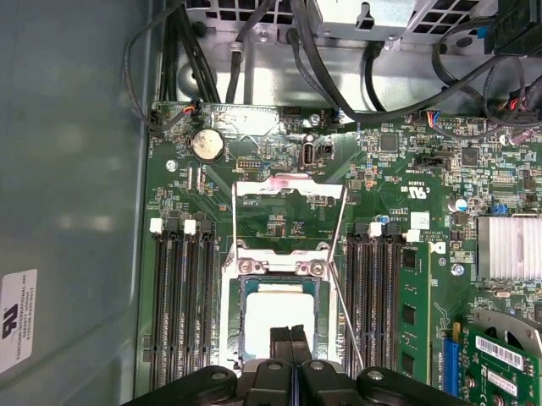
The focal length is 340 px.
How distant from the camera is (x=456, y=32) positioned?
24.2 cm

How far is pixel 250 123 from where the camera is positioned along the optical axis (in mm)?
227

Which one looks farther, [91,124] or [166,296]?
[166,296]

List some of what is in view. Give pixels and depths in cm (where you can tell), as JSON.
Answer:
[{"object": "locking lever", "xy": [345, 311], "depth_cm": 21.8}, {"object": "cpu cover", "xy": [288, 181]}]

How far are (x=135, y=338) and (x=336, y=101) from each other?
0.194m

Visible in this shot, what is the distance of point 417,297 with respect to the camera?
0.656 feet

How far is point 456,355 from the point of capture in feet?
0.698

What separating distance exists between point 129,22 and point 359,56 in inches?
6.22

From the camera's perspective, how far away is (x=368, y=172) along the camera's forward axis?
0.751ft

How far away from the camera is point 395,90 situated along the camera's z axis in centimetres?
24.7

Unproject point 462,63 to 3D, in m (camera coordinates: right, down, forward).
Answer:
(0.147, -0.109, 0.253)

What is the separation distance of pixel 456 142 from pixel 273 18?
155mm

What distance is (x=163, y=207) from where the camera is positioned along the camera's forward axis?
0.221 metres

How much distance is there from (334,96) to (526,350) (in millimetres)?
164

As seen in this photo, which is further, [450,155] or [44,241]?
[450,155]

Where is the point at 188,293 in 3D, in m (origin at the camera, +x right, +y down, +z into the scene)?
(-0.052, 0.056, 0.214)

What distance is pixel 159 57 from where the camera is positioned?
24.3 cm
